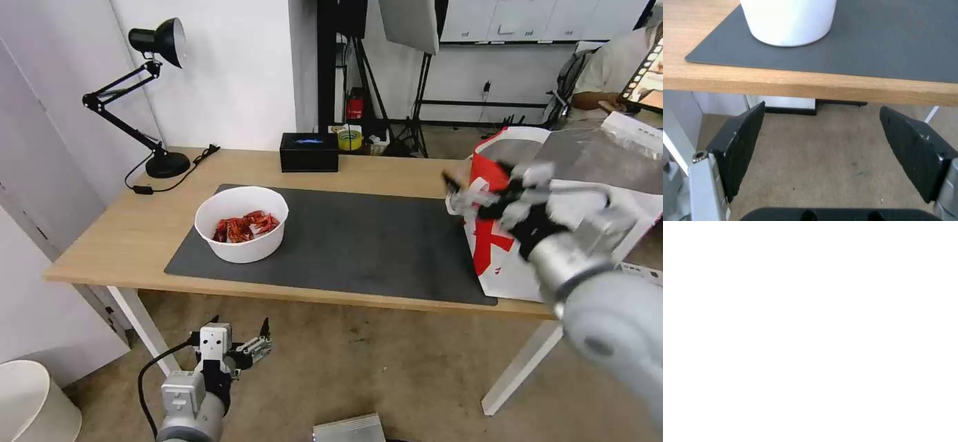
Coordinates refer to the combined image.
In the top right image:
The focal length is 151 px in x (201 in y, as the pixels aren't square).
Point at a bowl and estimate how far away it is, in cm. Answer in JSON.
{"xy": [788, 21], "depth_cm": 27.7}
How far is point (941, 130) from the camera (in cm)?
122.7
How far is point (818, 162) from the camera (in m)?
1.015
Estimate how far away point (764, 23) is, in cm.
28.3
